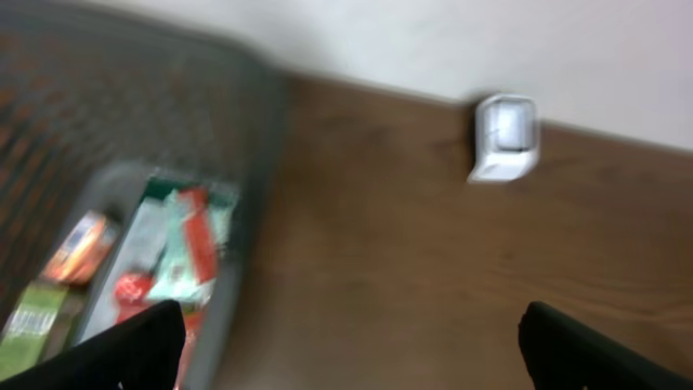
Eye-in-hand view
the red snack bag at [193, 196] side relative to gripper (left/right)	Left.
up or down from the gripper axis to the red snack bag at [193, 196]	Down.
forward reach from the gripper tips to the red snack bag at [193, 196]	34 cm.
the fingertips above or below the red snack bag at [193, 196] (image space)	Below.
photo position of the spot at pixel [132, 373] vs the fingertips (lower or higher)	Lower.
